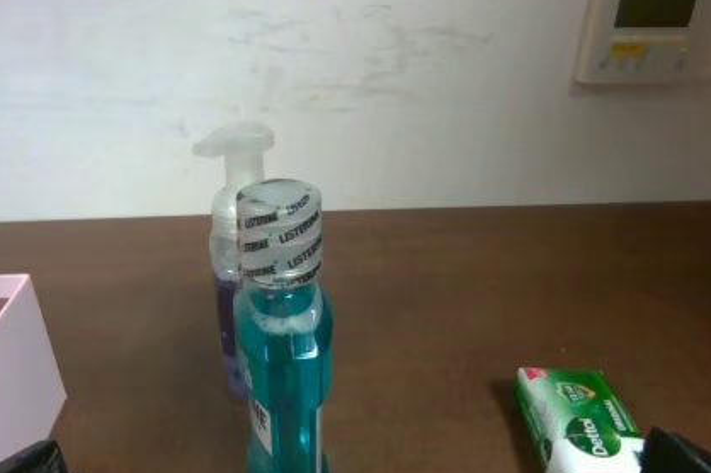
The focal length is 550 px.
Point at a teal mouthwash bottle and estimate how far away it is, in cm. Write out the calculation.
Location: (281, 303)
Edge pixels: (242, 371), (329, 371)
Span in the image = 329 - 242 = 87 px
Real span ≈ 3.4 cm
Depth = focal length * real span / span in the image = 550 * 3.4 / 87 = 21.5 cm
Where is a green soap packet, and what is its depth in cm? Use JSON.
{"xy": [587, 439], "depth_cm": 28.8}
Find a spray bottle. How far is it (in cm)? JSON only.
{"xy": [240, 142], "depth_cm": 58.4}
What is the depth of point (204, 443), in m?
0.33
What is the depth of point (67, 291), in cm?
47.9
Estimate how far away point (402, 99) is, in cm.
59.2
